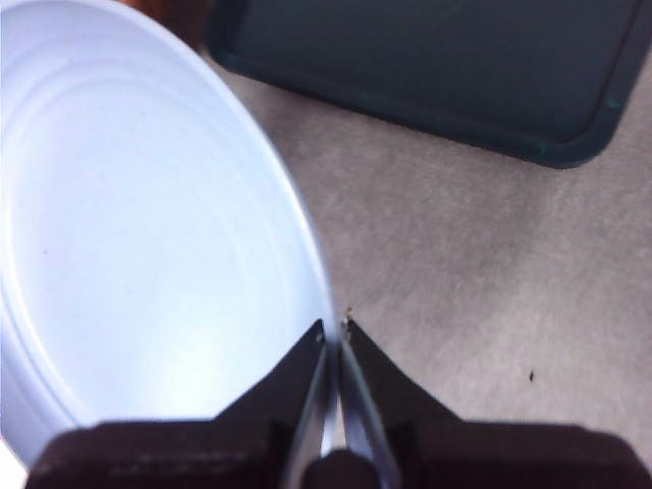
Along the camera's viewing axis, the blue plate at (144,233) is 6.8 inches out.
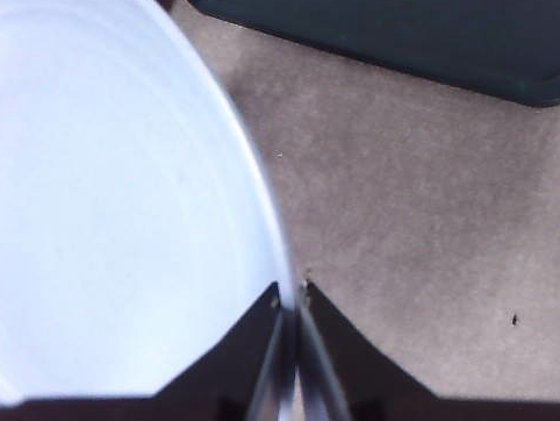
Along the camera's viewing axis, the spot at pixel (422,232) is 11.8 inches out.
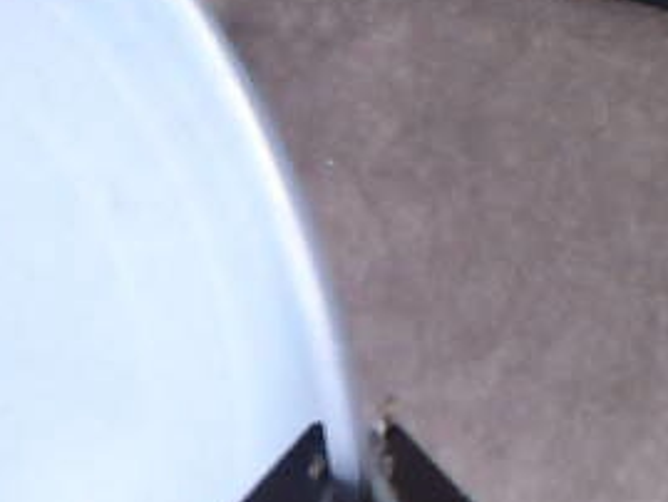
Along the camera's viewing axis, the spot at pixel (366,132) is 13.0 inches out.
